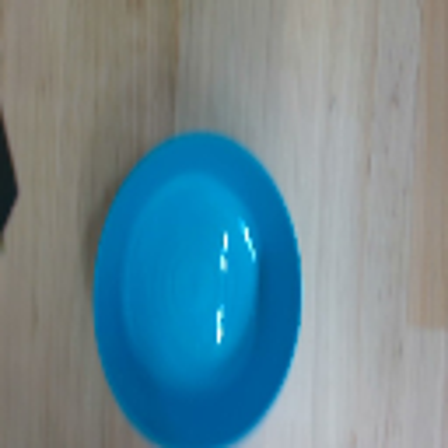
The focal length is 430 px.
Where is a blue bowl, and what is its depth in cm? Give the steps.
Position in the image: (197, 267)
Edge pixels: (96, 290), (299, 290)
Size in the image = 299 - 96 = 203 px
Actual size ≈ 12.7 cm
Depth = focal length · actual size / size in the image = 430 · 12.7 / 203 = 26.9 cm
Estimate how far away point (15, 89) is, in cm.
26.5
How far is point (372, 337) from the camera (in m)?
0.29
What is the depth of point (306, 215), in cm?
28.9
